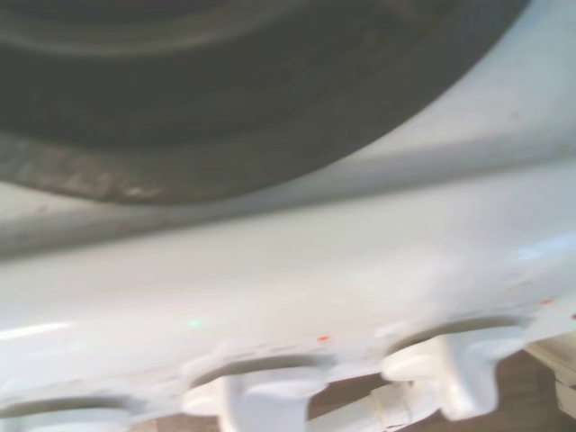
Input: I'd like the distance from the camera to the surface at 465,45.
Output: 0.137 m
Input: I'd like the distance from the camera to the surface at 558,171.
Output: 0.139 m
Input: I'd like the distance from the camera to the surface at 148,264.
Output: 0.129 m
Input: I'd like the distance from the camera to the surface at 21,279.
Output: 0.128 m
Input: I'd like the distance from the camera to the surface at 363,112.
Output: 0.135 m
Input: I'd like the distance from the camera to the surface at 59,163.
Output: 0.135 m
